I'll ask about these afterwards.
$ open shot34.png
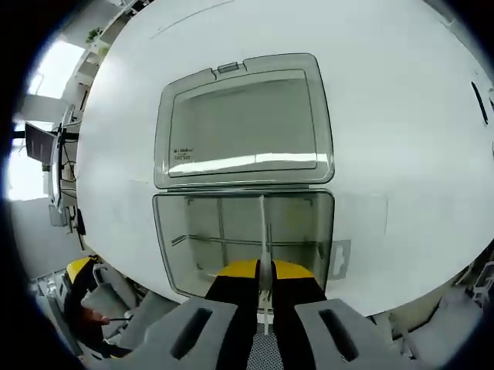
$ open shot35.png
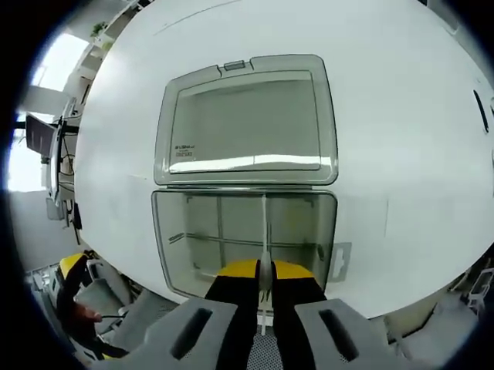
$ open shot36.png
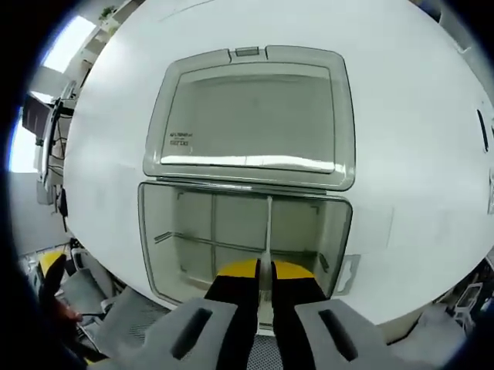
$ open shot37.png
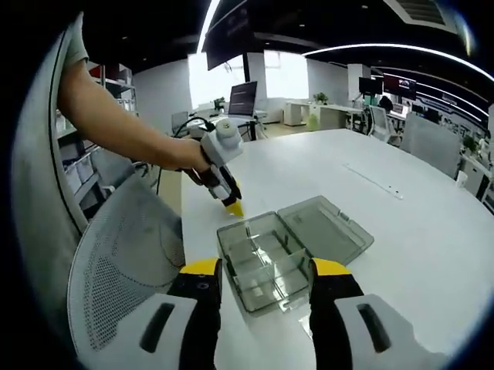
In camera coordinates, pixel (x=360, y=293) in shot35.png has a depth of 143 millimeters.
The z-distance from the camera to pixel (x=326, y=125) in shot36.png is 105 millimeters.
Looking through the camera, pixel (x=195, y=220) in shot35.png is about 176 millimeters away.
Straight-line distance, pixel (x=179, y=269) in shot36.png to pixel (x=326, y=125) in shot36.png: 209 millimeters.
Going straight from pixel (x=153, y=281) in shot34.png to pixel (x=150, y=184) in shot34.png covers 182 millimeters.
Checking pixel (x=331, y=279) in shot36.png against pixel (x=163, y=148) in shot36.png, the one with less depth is pixel (x=331, y=279) in shot36.png.
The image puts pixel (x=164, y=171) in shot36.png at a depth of 119 millimeters.
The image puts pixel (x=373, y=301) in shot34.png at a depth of 140 millimeters.
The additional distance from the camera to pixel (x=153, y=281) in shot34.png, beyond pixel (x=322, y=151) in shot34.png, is 98 millimeters.
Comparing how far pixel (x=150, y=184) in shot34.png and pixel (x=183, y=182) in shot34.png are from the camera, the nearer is pixel (x=183, y=182) in shot34.png.
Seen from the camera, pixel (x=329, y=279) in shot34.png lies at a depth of 110 millimeters.
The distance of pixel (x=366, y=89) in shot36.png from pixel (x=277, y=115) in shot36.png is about 117 millimeters.
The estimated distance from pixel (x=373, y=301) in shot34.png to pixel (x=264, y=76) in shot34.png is 298 millimeters.
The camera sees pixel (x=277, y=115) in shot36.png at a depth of 115 millimeters.
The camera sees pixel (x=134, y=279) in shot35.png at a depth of 219 millimeters.
